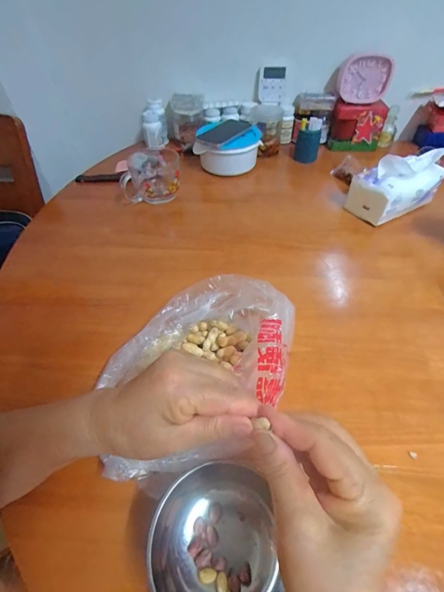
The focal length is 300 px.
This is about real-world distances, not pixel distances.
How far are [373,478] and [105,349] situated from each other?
34.8 cm

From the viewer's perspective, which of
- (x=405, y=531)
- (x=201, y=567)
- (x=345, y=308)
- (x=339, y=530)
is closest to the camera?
(x=339, y=530)

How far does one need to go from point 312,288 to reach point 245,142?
17.41 inches

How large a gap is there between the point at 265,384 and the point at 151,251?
34.9cm

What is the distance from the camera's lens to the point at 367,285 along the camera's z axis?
494 millimetres

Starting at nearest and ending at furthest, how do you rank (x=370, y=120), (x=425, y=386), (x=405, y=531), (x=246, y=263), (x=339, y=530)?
(x=339, y=530) → (x=405, y=531) → (x=425, y=386) → (x=246, y=263) → (x=370, y=120)

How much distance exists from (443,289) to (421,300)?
0.050 metres

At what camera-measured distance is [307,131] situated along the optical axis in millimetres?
771

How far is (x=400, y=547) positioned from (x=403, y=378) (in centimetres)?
17.9

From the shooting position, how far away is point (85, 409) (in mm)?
232

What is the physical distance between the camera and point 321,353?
15.89 inches

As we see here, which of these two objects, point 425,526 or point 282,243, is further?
point 282,243

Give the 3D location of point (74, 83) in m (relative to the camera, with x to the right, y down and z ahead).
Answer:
(-0.285, -0.408, 0.587)

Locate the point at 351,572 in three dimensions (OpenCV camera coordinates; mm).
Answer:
(66, 142, 148)

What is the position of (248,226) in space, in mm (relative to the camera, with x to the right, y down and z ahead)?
(52, -138, 598)

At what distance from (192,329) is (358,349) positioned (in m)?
0.227

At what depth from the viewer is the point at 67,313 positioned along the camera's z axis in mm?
452

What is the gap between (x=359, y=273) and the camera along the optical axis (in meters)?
0.511

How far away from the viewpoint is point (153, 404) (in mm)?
199

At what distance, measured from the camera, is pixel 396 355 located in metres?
0.396

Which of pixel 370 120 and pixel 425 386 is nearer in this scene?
pixel 425 386

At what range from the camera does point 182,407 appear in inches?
7.83

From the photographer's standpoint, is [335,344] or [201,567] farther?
[335,344]
